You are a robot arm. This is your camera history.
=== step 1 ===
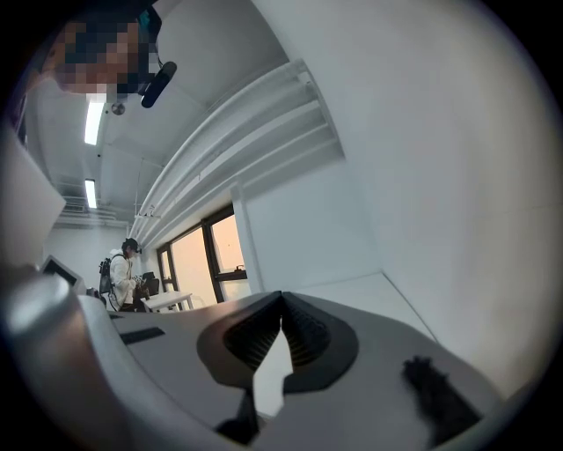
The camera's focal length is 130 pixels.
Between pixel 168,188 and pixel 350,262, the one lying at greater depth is pixel 168,188.
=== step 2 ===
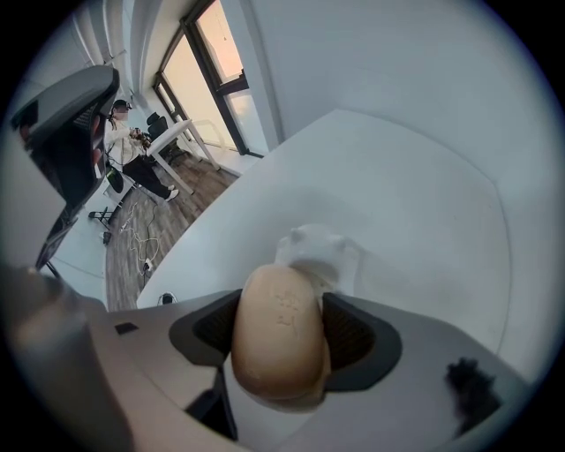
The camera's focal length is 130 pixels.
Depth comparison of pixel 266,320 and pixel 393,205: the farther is pixel 393,205.
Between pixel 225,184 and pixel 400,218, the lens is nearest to pixel 400,218.
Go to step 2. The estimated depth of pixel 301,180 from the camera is 0.2 meters.
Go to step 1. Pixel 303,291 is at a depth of 0.8 meters.
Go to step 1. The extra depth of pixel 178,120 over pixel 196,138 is 0.6 meters.
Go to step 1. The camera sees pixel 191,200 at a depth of 1.6 meters.
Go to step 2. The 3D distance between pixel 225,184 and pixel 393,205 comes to 1.7 meters.
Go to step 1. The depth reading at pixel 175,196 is 1.4 meters.
